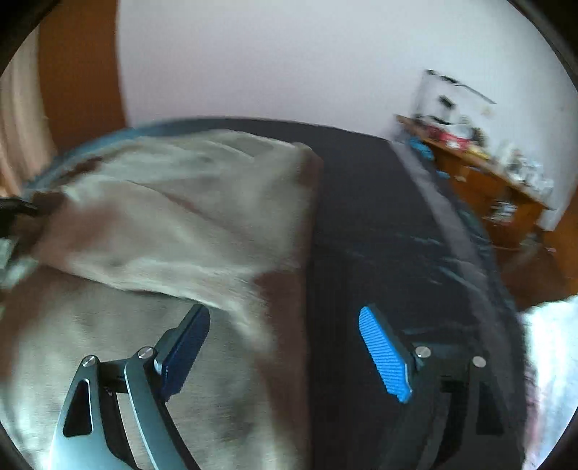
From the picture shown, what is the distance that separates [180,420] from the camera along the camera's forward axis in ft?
0.289

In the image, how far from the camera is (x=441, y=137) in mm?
932

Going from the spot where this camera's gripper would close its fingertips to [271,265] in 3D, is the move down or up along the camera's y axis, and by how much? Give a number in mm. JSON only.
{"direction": "up", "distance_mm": 25}

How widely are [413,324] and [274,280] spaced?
0.365 feet

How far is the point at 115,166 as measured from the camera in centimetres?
25.0

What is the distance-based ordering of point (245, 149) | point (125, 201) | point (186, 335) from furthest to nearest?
point (245, 149), point (125, 201), point (186, 335)

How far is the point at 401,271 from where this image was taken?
0.576ft

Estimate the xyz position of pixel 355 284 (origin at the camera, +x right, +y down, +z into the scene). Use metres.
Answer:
(0.054, 0.029, 0.166)

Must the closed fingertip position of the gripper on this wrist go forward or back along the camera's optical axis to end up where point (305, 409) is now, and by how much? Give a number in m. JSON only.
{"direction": "back", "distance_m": 0.025}

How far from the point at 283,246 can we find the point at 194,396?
0.118 meters

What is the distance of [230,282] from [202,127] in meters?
0.371

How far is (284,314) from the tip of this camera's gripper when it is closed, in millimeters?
6

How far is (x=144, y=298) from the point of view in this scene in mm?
133

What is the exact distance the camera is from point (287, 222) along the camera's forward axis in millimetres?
174

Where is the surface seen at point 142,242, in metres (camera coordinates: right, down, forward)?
(-0.116, -0.004, 0.153)

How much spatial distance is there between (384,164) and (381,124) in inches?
50.06

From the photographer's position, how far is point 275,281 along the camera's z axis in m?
0.140

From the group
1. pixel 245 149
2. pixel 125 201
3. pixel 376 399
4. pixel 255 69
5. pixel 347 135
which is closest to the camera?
pixel 376 399

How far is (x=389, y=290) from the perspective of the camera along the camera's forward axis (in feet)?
0.534

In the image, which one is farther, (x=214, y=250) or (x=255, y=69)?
(x=255, y=69)

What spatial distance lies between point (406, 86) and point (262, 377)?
1.641 metres

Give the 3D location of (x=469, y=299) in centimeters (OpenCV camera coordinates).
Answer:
(17.6, 5.0, 15.3)

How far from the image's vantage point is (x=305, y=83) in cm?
110.9

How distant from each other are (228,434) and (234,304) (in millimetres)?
80

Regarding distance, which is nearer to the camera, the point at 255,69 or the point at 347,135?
the point at 347,135

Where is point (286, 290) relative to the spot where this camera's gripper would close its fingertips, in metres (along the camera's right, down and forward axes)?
(-0.001, -0.009, 0.012)

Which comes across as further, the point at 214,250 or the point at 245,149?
the point at 245,149
